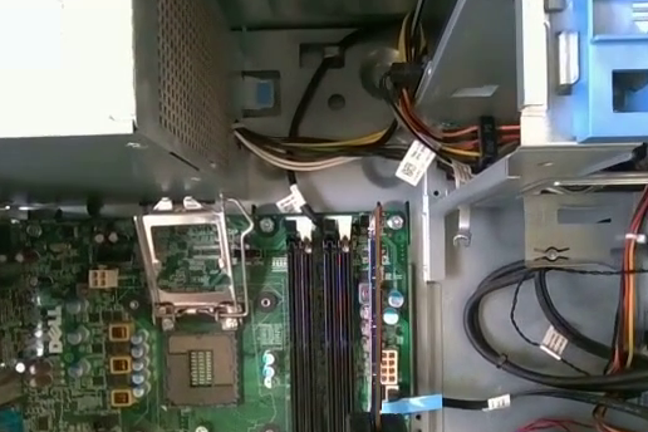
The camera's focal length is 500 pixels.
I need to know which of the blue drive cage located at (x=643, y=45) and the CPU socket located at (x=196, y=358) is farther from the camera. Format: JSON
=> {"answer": "CPU socket"}
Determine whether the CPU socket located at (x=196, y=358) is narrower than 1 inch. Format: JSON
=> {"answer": false}
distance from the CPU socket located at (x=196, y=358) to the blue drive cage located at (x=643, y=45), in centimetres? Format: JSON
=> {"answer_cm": 24.7}
